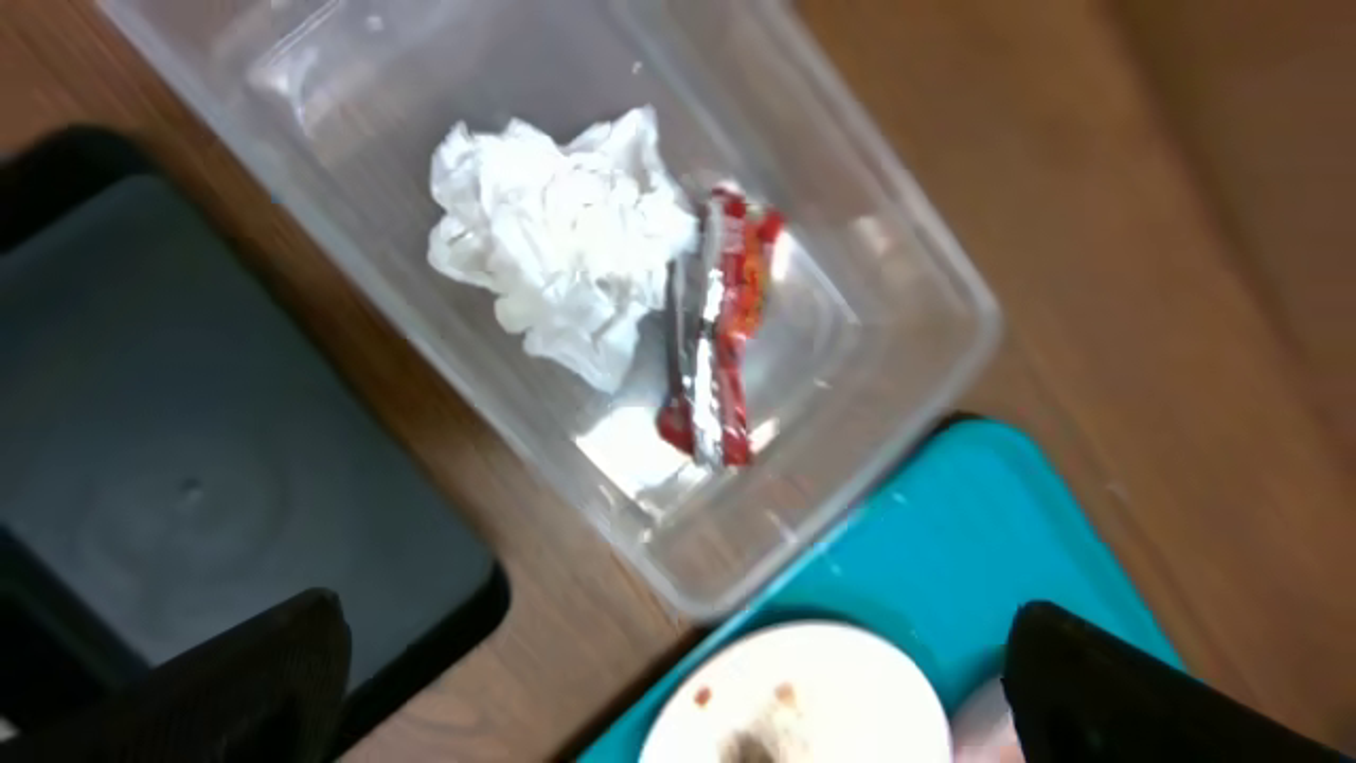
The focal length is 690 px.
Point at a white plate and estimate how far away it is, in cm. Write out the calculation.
Position in the image: (795, 700)
Edges: (674, 691), (933, 691)
Apparent size = 933 − 674 = 259 px
True size ≈ 15.0 cm
Depth = focal length × true size ÷ apparent size = 690 × 15.0 ÷ 259 = 40.0 cm
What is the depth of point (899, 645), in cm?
40.9
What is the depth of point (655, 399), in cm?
36.5
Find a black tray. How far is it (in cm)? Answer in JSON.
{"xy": [193, 477], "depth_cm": 31.8}
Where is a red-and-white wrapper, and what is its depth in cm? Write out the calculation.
Position in the image: (721, 325)
Edges: (696, 461), (734, 190)
Apparent size = √((734 − 696)² + (461 − 190)²) = 274 px
True size ≈ 13.4 cm
Depth = focal length × true size ÷ apparent size = 690 × 13.4 ÷ 274 = 33.7 cm
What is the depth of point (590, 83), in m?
0.348
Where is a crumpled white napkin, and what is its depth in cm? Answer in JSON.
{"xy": [547, 238], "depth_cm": 30.5}
